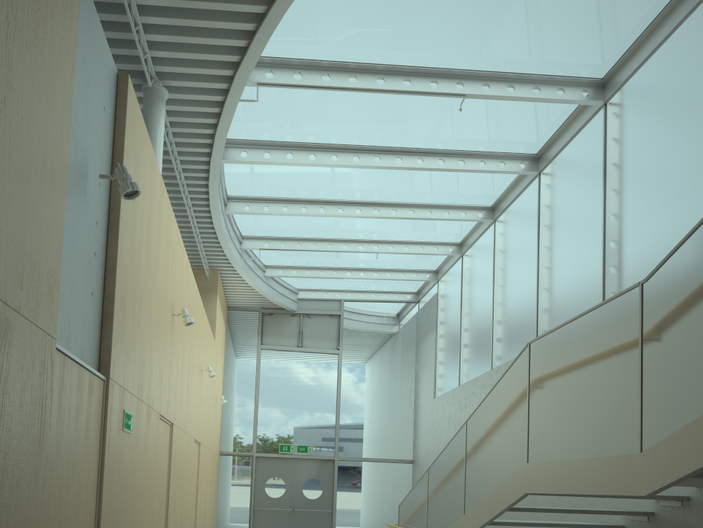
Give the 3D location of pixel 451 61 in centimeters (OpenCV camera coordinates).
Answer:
(107, -207, 752)

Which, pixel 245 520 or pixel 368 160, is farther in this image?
pixel 245 520

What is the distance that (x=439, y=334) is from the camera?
44.8ft

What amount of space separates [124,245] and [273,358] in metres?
10.7

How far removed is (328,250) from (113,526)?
343 inches

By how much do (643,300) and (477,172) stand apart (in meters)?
6.49

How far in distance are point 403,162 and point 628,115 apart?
9.71 ft

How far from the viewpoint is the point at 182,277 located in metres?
7.34

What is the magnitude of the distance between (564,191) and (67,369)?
704cm

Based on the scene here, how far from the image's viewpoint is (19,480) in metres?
2.42

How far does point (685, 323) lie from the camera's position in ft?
10.7

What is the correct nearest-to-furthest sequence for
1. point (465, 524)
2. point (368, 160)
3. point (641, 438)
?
point (641, 438), point (465, 524), point (368, 160)

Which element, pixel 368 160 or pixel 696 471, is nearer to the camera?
pixel 696 471

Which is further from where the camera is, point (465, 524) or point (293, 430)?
point (293, 430)

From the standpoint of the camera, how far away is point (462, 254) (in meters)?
12.7

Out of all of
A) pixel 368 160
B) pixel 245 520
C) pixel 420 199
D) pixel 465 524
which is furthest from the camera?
pixel 245 520

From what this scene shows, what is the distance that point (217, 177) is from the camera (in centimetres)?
862

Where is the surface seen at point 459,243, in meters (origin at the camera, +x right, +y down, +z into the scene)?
(2.13, -0.36, 12.74)

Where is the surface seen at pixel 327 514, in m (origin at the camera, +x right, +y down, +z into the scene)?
(-0.59, 5.85, 13.80)

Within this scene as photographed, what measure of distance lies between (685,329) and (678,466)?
2.35 ft

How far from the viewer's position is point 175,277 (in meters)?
6.79

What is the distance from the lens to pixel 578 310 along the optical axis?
25.1ft

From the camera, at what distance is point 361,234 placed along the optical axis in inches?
479
